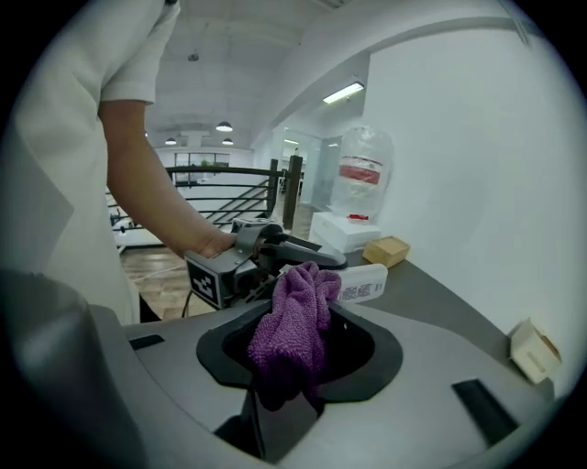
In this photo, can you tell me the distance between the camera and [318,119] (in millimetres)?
3552

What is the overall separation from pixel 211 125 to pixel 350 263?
5.832 metres

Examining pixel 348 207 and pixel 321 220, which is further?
pixel 321 220

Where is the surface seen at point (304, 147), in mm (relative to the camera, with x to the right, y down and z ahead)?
(132, -2904, 4215)

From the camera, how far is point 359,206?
0.619 metres

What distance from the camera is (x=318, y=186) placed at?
170.00 inches

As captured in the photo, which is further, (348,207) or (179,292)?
(179,292)

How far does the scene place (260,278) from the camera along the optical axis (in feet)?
0.586

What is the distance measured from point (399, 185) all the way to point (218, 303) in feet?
2.727

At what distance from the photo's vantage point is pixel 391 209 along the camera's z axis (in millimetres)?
660

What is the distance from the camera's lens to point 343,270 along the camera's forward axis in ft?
0.496

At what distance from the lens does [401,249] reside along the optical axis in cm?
51.0

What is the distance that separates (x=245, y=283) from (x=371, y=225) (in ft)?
2.393

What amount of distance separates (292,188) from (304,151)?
3.065 m

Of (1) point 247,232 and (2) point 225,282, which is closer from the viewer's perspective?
(2) point 225,282

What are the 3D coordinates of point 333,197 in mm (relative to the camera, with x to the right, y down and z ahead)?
(173, -185, 695)

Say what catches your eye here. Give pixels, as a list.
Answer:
- cloth [292, 329]

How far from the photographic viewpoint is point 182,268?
48.44 inches
